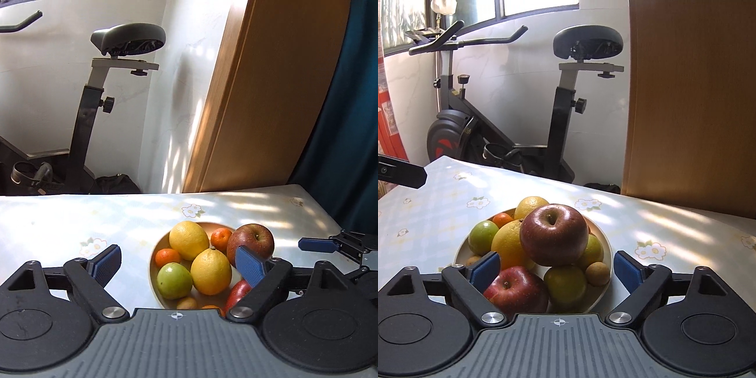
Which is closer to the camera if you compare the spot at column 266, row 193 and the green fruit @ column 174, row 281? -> the green fruit @ column 174, row 281
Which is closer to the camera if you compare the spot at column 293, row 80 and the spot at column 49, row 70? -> the spot at column 293, row 80
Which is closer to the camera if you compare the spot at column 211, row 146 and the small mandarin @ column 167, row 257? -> the small mandarin @ column 167, row 257
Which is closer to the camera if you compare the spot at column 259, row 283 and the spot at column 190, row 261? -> the spot at column 259, row 283
